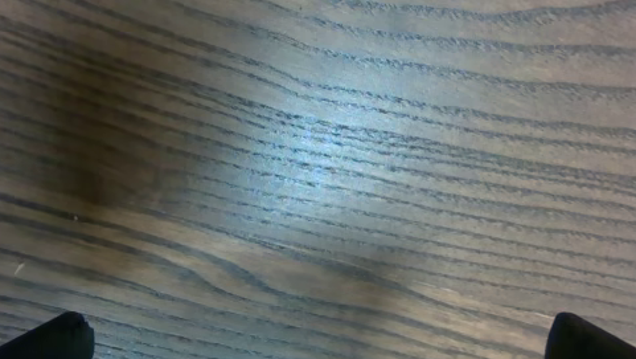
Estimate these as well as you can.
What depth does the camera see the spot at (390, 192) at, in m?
0.141
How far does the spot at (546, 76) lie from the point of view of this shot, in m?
0.150
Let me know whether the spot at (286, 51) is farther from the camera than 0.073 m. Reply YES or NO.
YES
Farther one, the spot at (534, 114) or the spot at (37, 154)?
spot at (534, 114)
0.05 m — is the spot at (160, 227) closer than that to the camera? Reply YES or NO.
NO
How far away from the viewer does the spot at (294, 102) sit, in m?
0.131
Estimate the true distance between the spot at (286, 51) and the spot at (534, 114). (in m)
0.089
